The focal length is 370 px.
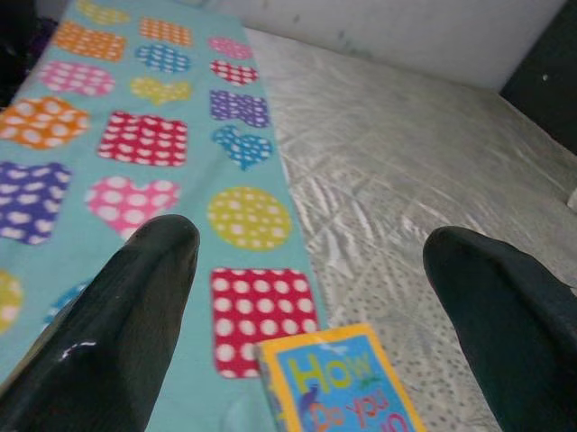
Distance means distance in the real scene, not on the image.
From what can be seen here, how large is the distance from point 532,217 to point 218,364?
2.744 feet

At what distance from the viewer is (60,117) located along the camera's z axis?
57.2 cm

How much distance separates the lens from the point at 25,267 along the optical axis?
387mm

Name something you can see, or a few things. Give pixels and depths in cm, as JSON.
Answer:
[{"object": "book", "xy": [338, 382], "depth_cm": 40.8}]

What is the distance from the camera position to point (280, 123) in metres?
0.813

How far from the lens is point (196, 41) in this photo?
3.188ft

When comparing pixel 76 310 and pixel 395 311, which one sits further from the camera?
pixel 395 311

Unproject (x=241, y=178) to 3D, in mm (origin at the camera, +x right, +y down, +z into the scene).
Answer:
(-89, -62, 620)

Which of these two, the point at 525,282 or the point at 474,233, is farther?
the point at 474,233

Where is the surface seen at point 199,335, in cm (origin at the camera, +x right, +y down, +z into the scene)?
(-10.3, 13.3, 39.9)

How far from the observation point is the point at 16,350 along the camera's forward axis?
1.084 feet

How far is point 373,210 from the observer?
0.688m

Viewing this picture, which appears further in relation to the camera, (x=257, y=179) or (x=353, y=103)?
(x=353, y=103)

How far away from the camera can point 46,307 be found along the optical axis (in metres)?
0.366

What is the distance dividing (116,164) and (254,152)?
0.806ft

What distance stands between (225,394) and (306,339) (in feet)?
0.372

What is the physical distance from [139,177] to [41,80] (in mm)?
283

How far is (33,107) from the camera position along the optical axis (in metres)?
0.565
